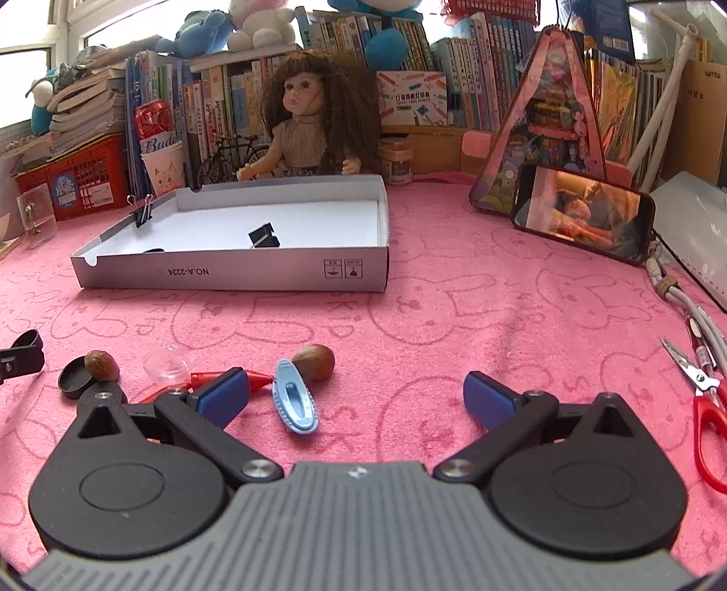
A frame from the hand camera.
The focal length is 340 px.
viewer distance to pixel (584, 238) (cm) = 30.8
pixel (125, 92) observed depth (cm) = 45.0
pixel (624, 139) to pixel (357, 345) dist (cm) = 64.7
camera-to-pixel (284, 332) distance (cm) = 20.9
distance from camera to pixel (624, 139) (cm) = 44.8
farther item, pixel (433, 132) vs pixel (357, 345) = pixel (433, 132)
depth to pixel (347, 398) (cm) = 16.3
